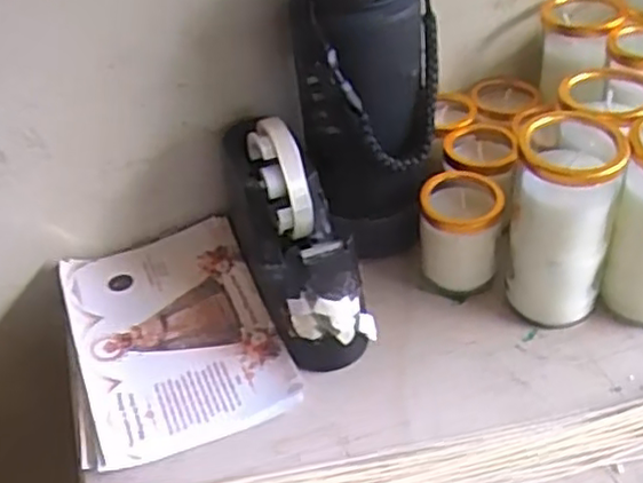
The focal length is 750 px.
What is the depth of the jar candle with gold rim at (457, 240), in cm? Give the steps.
Endpoints: (462, 171), (462, 295)
Actual size: about 9.4 cm
Size in the image = 295 - 171 = 124 px
Depth = focal length * actual size / size in the image = 750 * 9.4 / 124 = 56.9 cm
